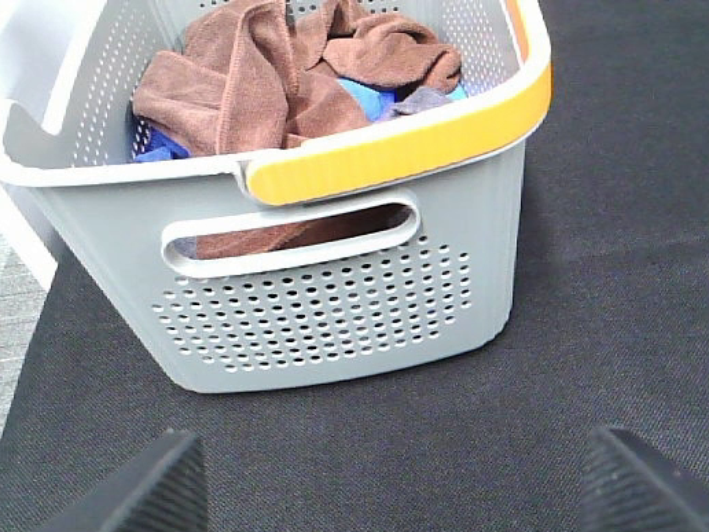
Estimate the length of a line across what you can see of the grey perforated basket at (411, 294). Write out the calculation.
Real size ≈ 22.7 cm
Edge pixels: (36, 195), (520, 195)
Size in pixels = 520 − 36 = 484 px
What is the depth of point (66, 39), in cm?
65.4
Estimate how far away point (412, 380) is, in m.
0.430
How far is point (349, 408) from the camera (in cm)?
42.1
